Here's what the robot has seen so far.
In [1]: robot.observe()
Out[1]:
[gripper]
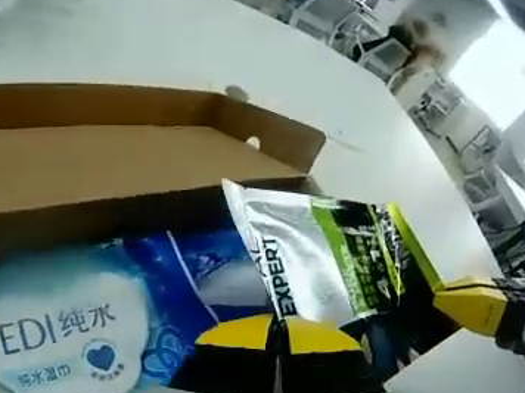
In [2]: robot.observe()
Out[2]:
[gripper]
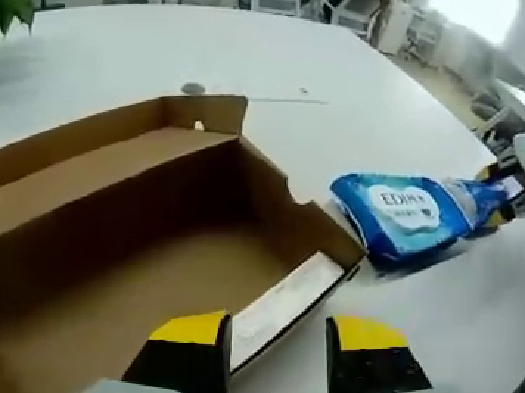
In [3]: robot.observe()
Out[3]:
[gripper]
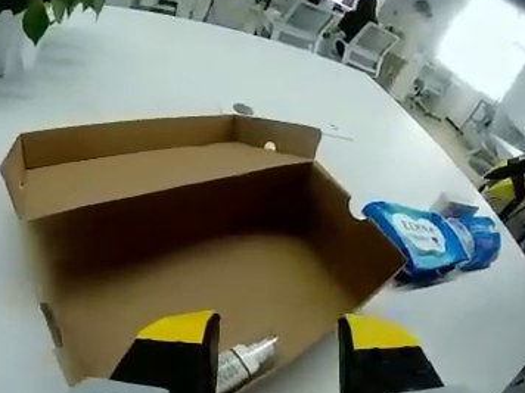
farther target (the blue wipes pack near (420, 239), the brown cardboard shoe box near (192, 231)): The blue wipes pack
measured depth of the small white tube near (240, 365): 0.21 m
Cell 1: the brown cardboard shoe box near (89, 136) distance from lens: 0.23 m
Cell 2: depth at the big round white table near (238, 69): 0.58 m
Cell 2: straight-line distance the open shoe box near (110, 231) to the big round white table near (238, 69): 0.45 m
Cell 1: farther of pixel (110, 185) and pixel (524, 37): Pixel (524, 37)
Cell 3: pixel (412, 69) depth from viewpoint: 3.25 m
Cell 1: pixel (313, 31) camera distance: 2.31 m
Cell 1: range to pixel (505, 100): 3.26 m
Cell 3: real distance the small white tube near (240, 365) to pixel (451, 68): 5.10 m
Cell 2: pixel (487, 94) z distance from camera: 1.82 m
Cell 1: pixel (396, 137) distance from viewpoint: 0.73 m
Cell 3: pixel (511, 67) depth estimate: 3.09 m
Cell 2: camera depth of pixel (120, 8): 0.74 m
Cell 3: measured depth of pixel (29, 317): 0.19 m
